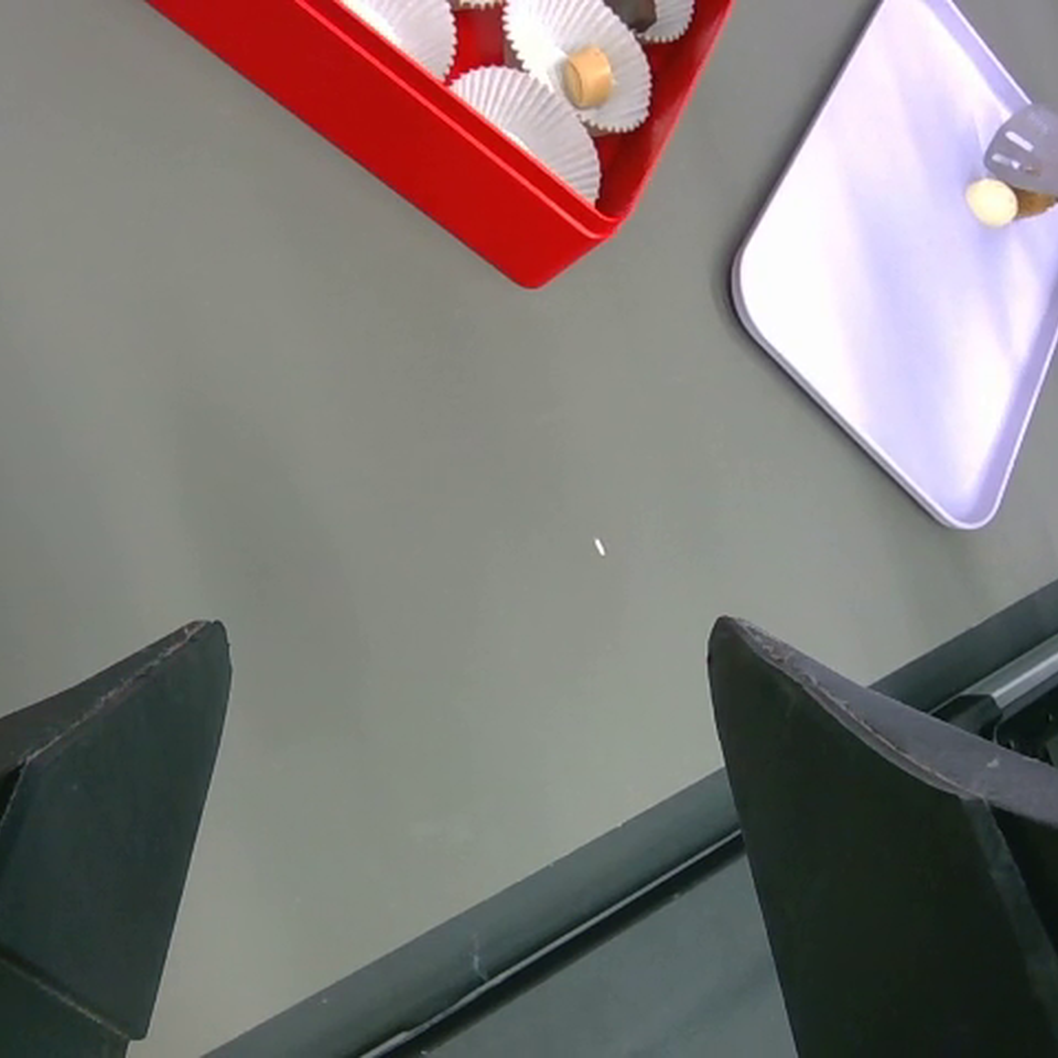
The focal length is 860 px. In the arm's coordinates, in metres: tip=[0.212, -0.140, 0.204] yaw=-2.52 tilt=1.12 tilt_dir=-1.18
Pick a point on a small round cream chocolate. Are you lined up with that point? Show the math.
Small round cream chocolate: pixel (589, 82)
Spot straight below the gripper: (253, 675)
Error right in the image ≈ 0.136 m
Error up in the image ≈ 0.273 m
Image right, in the arm's axes = (cos(yaw), sin(yaw)) = (cos(-2.52), sin(-2.52)) = (-0.813, -0.582)
Image up, in the arm's axes = (-sin(yaw), cos(yaw)) = (0.582, -0.813)
Move = error right * image right + error up * image up = 0.136 * (-0.813, -0.582) + 0.273 * (0.582, -0.813) = (0.048, -0.301) m
Target = tip + move = (0.212, -0.140) + (0.048, -0.301) = (0.260, -0.441) m
Length of the move = sqrt(0.048^2 + (-0.301)^2) = 0.305 m
Lined up (within 0.02 m)? 0.305 >= 0.02, so no
